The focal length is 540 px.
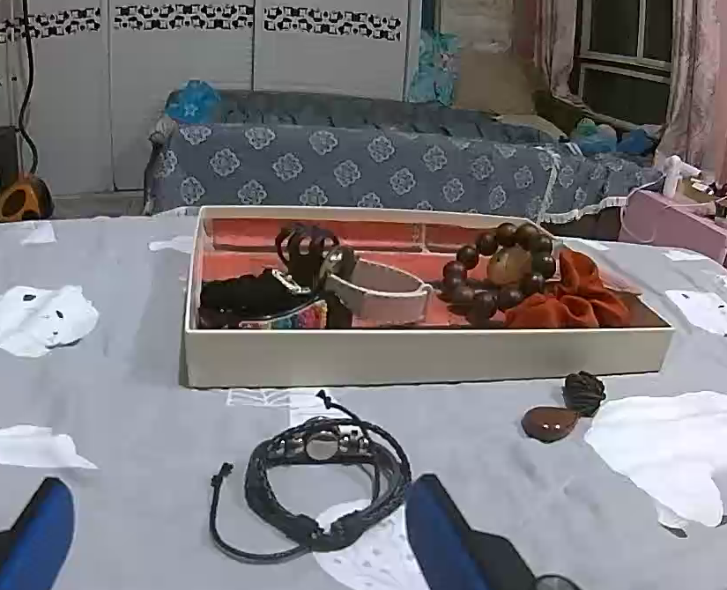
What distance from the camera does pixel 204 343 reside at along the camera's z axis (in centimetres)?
26.3

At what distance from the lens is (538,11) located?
3297 mm

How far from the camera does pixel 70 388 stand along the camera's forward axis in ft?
0.820

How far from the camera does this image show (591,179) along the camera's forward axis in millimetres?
1822

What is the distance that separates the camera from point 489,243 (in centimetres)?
42.9

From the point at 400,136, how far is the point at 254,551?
60.02 inches

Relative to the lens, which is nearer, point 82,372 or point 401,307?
point 82,372

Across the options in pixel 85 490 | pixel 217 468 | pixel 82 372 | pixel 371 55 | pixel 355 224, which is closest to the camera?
pixel 85 490

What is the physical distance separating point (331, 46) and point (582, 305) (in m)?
3.359

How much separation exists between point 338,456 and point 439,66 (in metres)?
3.679

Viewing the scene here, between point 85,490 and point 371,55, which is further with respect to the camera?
point 371,55

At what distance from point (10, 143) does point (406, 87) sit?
2.545 m

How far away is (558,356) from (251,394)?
0.186 m

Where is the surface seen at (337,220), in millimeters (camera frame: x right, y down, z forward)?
(-22, -68, 498)

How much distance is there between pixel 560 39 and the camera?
311.4 cm

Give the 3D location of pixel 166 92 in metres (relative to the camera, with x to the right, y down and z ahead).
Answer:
(-1.174, -1.300, 3.092)

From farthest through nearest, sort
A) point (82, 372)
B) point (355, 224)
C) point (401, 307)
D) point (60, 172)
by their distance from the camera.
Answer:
point (60, 172) → point (355, 224) → point (401, 307) → point (82, 372)

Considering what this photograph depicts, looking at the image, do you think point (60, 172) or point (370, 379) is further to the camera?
point (60, 172)

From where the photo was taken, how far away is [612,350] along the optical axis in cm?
33.1

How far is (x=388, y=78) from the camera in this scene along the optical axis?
3.451m

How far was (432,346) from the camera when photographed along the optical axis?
295mm

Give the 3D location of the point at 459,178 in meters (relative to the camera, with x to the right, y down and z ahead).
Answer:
(0.312, -0.365, 1.675)

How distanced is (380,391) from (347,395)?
1.9cm
